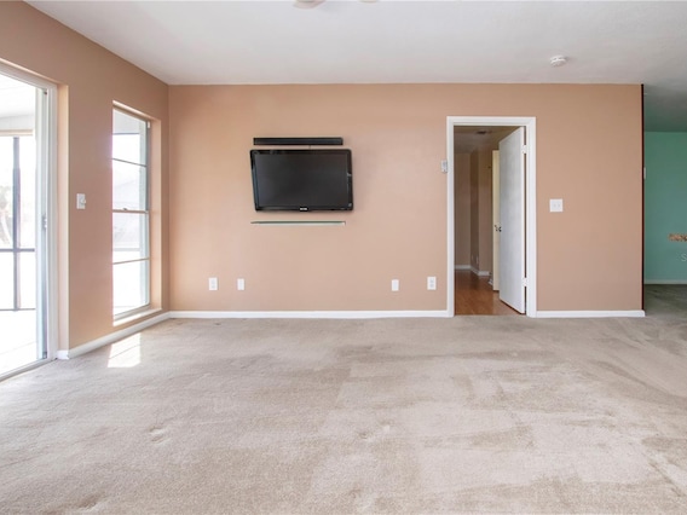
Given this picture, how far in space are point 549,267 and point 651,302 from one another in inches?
70.5

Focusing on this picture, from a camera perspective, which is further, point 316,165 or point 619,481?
point 316,165

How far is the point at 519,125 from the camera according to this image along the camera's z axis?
4184 millimetres

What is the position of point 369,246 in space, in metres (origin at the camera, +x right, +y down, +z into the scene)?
(0.26, -0.12, 4.15)

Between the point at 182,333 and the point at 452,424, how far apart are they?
8.48 feet

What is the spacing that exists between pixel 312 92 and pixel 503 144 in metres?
2.31

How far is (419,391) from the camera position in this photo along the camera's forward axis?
88.2 inches

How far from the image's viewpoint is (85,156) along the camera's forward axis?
303 cm

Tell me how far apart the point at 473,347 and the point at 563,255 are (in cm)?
178

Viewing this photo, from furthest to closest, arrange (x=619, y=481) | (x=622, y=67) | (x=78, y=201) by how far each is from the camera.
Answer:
(x=622, y=67), (x=78, y=201), (x=619, y=481)

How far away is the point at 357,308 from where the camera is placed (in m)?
4.17

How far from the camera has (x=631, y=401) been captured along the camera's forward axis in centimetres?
209

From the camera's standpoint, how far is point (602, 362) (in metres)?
2.73

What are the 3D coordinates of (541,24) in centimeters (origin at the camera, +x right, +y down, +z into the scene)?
(140, -165, 291)

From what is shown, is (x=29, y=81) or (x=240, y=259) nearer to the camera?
(x=29, y=81)

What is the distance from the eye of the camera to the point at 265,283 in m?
4.17

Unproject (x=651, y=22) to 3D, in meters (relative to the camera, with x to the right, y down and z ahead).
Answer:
(2.14, -1.64, 2.87)

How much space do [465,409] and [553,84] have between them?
3582 mm

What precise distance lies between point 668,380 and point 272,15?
3359mm

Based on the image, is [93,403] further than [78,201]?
No

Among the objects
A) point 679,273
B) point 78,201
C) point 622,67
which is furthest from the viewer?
point 679,273

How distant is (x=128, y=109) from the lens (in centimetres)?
362

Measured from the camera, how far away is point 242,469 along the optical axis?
4.89ft
